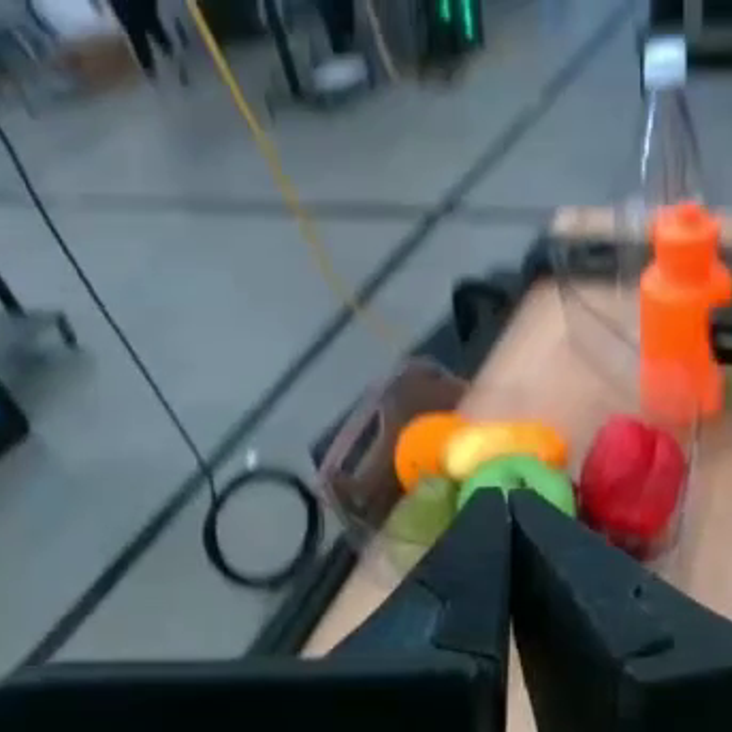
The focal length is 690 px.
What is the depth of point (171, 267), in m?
3.053
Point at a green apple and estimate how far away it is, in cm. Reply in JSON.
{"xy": [517, 470], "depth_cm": 45.3}
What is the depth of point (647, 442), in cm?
48.3
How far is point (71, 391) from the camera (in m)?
2.422
